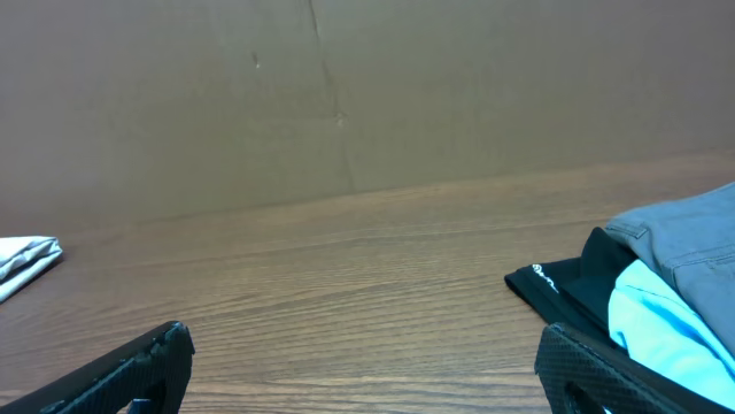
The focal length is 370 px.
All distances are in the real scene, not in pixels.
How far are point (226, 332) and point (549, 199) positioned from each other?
43.7 centimetres

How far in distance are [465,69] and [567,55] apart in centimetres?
14.0

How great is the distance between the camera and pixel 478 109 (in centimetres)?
56.0

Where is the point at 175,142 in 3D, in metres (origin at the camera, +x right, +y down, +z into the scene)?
(-0.320, -0.107, 0.627)

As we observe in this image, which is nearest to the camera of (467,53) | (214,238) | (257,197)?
(467,53)

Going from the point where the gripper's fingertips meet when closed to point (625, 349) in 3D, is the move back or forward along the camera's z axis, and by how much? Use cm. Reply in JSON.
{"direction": "forward", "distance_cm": 16.8}

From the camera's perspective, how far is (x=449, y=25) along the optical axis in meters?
0.509

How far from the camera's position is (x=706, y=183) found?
468 millimetres

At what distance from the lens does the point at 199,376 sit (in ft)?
1.110

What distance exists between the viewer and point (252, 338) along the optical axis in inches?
14.59

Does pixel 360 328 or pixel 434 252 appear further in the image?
pixel 434 252

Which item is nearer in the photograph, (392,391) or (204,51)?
(392,391)

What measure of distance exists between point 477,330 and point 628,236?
0.549 ft

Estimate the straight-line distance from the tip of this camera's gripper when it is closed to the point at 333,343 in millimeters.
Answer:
269

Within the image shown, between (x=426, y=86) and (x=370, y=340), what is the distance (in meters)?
0.375

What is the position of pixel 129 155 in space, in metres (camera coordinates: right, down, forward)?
(-0.411, -0.087, 0.647)

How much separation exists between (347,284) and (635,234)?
287 millimetres

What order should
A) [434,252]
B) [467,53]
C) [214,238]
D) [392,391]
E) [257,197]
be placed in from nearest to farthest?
[392,391]
[434,252]
[467,53]
[214,238]
[257,197]

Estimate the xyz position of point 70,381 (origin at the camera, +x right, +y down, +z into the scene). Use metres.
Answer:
(-0.050, 0.030, 0.062)

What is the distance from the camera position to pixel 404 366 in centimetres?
30.9

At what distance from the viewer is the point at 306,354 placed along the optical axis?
1.112 feet

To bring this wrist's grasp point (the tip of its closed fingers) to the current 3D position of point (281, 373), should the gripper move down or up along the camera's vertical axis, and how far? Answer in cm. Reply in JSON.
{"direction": "down", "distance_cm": 11.2}

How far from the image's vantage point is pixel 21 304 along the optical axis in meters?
0.518

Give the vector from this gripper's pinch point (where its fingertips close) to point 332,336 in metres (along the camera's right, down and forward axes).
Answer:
(-0.030, 0.089, 0.259)

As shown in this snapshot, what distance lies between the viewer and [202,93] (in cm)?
58.3

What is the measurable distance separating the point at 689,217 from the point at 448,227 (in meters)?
0.242

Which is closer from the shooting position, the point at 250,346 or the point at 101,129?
the point at 250,346
